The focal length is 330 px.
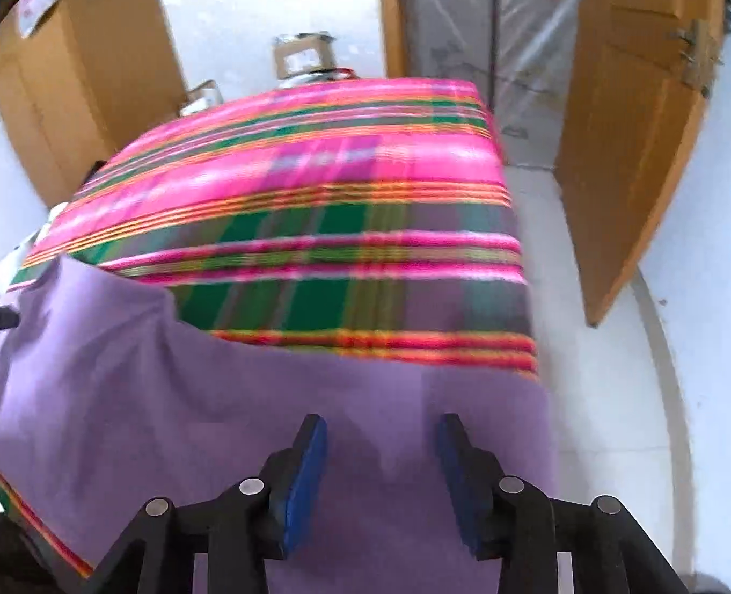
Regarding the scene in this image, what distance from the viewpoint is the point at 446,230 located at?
205 mm

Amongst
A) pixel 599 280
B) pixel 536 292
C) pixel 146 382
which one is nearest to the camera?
pixel 146 382

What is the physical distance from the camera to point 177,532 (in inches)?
2.21

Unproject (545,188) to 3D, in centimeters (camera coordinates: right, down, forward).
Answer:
(89.3, -57.8, 144.4)

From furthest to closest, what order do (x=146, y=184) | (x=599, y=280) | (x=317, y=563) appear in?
(x=599, y=280) > (x=146, y=184) > (x=317, y=563)

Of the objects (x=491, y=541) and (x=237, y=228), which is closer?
(x=491, y=541)

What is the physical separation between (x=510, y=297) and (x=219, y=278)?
7.10 inches

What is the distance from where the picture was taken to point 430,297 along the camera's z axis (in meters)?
0.172

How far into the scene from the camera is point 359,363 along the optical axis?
0.137 meters

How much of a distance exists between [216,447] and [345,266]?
12.2 centimetres

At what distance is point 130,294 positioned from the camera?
0.616ft

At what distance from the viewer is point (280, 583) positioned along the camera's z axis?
3.31 inches

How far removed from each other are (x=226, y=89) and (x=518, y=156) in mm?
1504

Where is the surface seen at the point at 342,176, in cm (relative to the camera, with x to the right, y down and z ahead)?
(-2.0, -10.1, 26.5)

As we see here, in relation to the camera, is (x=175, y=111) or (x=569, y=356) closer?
(x=569, y=356)

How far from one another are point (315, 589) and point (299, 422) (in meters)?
0.068

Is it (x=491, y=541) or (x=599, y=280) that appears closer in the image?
(x=491, y=541)

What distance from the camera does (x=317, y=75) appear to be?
1034 millimetres

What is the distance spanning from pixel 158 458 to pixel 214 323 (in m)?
0.086

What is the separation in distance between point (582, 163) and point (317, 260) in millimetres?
1380

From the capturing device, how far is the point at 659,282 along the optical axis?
824 millimetres

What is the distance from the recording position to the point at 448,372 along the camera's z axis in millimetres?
134

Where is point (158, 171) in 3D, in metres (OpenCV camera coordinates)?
(-0.294, -0.187, 0.380)
